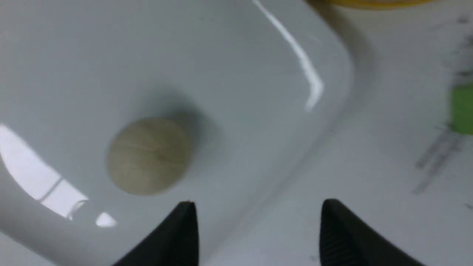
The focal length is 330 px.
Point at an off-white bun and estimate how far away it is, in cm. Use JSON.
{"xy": [150, 149], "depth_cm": 20.8}
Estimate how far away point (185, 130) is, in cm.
23.8
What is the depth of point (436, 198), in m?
0.252
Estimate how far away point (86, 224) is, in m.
0.252
